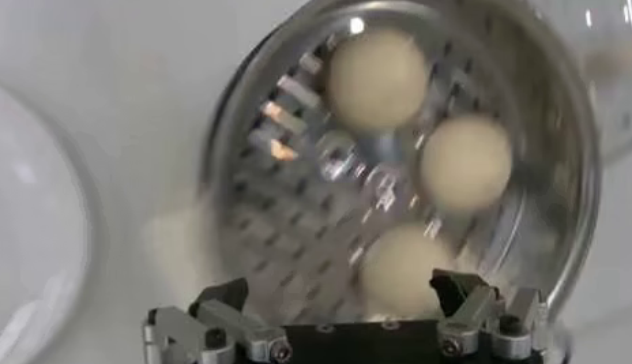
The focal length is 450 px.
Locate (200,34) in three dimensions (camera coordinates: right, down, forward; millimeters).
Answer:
(-116, -148, 450)

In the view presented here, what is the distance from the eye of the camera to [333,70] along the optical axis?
0.330 meters

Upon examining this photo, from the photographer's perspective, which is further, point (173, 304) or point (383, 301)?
point (173, 304)

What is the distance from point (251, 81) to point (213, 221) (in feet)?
0.337

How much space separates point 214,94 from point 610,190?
56.8 cm

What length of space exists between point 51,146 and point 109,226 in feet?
0.313

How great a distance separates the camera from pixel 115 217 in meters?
0.452

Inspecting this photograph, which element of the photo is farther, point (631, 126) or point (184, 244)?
point (631, 126)

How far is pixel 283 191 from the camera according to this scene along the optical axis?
34.6cm

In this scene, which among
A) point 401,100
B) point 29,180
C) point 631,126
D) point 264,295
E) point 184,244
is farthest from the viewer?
point 631,126

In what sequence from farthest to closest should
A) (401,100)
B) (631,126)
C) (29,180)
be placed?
(631,126), (29,180), (401,100)

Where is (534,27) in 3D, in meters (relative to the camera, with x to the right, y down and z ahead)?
(0.156, -0.110, 0.316)

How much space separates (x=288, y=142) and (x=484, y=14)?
0.570 feet

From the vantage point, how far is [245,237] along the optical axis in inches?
13.42

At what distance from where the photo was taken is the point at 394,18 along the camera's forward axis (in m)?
0.346

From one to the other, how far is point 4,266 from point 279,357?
39.2cm

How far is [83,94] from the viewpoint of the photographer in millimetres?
425

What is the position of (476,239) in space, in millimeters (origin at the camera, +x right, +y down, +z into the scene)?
(146, 52, 408)

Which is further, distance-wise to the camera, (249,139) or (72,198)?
(72,198)

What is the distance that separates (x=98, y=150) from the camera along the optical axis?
1.435 ft

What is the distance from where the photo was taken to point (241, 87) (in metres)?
0.316

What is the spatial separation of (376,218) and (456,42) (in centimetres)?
16.0

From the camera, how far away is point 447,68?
37.3 cm
